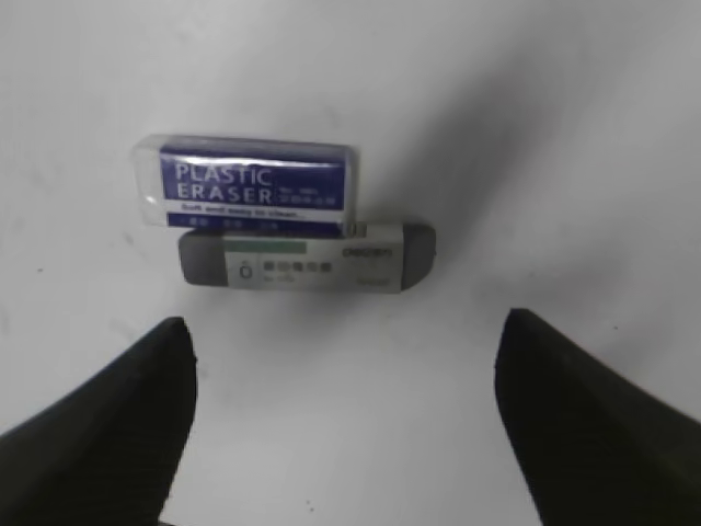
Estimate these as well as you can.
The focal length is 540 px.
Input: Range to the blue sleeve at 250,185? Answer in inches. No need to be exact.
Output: about 5 in
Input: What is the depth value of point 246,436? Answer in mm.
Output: about 182 mm
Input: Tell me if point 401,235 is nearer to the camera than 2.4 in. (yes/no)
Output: no
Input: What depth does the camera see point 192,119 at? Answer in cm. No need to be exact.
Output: about 13 cm
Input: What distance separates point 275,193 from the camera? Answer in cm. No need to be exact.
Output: about 13 cm
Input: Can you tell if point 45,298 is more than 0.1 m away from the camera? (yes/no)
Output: yes
